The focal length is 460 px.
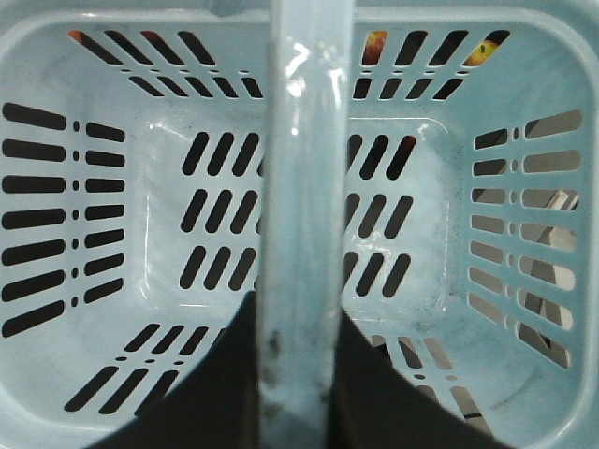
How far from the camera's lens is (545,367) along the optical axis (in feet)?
0.705

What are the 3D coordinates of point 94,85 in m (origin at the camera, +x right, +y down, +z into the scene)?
(-0.109, -0.068, 0.261)

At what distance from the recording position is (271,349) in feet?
0.231

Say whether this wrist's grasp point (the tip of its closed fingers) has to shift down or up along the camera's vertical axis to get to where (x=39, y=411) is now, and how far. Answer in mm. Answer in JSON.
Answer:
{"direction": "down", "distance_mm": 63}

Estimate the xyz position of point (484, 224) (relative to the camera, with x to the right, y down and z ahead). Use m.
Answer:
(0.121, 0.011, 0.288)

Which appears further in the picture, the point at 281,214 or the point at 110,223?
the point at 110,223

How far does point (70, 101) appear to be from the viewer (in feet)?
0.831

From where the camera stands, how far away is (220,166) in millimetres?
328

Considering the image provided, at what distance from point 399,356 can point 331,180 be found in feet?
0.738

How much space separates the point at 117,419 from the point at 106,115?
0.569 ft

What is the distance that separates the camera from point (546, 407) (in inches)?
7.85

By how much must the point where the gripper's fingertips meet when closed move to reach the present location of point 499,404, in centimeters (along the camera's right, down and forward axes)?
(9.6, 6.1, 9.4)

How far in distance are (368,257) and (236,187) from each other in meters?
0.104

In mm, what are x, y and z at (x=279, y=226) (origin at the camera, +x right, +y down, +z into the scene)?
(-2, 3, 79)

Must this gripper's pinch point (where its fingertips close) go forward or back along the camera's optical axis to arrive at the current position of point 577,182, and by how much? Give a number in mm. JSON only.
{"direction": "forward", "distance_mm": 72}

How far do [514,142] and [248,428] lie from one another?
234mm

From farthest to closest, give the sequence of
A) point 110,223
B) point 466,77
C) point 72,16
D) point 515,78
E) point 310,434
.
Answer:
1. point 110,223
2. point 466,77
3. point 515,78
4. point 72,16
5. point 310,434

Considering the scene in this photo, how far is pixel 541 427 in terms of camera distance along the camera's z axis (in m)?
0.192

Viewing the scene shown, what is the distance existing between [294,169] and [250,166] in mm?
250

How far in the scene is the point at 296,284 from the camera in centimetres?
7.1

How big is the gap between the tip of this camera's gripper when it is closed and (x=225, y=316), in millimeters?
214

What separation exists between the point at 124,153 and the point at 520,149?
0.243 m

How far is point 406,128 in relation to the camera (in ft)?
1.023

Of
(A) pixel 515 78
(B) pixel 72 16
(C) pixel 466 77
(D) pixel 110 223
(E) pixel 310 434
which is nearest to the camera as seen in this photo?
(E) pixel 310 434

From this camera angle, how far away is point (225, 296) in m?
0.328

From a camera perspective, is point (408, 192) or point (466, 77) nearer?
point (466, 77)

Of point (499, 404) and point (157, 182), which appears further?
point (157, 182)
